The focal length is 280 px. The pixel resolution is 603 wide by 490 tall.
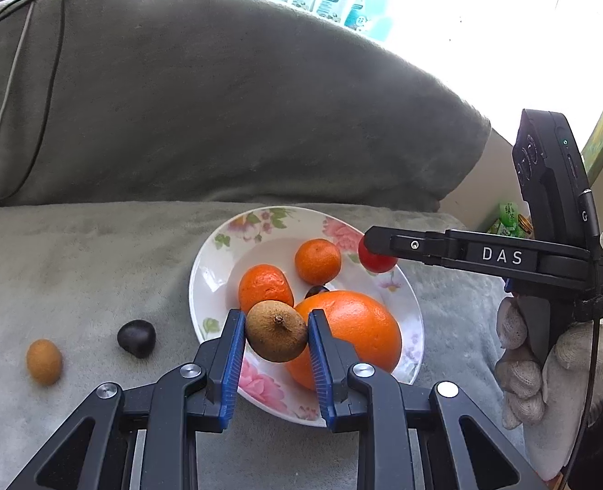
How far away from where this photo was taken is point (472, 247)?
0.12 metres

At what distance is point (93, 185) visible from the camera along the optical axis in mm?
210

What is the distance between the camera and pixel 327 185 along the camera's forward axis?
33.3 cm

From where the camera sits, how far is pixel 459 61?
3.562ft

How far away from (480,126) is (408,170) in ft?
0.52

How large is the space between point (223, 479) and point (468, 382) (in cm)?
23.2

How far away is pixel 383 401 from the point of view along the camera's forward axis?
0.06 metres

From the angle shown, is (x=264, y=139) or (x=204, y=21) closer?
(x=204, y=21)

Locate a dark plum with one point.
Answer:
[137, 338]

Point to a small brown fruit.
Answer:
(44,361)

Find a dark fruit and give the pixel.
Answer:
[316, 291]

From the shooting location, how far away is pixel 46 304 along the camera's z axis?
0.424 ft

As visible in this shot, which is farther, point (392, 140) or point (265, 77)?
point (392, 140)

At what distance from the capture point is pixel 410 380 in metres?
0.17

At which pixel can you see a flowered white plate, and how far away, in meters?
[209, 261], 0.179 meters

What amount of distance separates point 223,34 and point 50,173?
0.20 m

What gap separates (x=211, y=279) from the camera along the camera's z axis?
0.17m

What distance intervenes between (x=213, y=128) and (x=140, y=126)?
0.07 meters

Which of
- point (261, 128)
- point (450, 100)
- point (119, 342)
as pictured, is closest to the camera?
point (119, 342)

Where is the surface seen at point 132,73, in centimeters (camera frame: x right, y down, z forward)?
(-12.7, -13.3, 15.6)

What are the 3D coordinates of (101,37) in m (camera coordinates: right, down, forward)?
(-0.141, -0.153, 0.121)

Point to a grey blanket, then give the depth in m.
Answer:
(53, 261), 0.150 m
